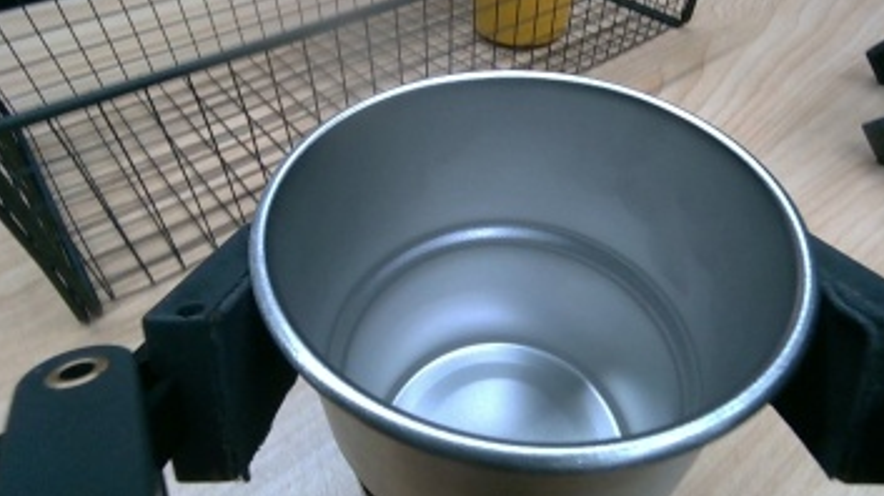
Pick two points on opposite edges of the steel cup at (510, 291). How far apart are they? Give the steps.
True size ≈ 6.8 cm
Endpoints: (256, 291), (815, 291)
Apparent size = 815 - 256 = 559 px
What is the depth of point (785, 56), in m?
0.334
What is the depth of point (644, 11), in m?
0.372
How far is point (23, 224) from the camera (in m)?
0.157
